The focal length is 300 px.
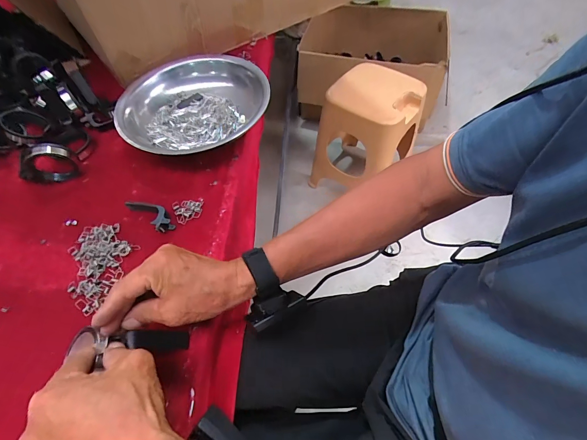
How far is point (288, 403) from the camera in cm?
40.4

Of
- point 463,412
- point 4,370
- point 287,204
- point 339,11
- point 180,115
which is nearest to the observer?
point 463,412

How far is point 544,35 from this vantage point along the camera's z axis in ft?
5.552

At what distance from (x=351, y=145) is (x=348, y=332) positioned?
96.3 centimetres

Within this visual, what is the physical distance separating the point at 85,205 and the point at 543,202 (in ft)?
1.870

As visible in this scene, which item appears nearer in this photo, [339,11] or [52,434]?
[52,434]

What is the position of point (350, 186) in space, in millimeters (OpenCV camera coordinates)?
(215, -129, 1157)

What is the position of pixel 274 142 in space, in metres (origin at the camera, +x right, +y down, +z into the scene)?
(-0.076, -0.306, 1.207)

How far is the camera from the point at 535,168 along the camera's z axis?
0.815 ft

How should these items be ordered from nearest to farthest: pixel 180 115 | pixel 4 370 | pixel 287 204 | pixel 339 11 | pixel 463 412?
pixel 463 412 → pixel 4 370 → pixel 180 115 → pixel 339 11 → pixel 287 204

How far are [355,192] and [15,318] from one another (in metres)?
0.450

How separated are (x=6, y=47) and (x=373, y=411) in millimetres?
924

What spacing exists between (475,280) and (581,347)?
0.185 meters

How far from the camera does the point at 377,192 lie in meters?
0.348

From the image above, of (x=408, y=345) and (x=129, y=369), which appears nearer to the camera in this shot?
(x=129, y=369)

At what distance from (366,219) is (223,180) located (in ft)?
0.794

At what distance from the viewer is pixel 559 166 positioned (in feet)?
0.759

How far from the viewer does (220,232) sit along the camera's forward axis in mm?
439

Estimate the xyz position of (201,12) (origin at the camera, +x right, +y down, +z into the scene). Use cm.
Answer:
(-16.9, -38.1, 55.6)

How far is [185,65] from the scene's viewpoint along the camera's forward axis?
21.55 inches

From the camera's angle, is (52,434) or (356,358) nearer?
(52,434)

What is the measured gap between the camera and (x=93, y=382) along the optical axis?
240 mm

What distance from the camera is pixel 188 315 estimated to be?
302mm
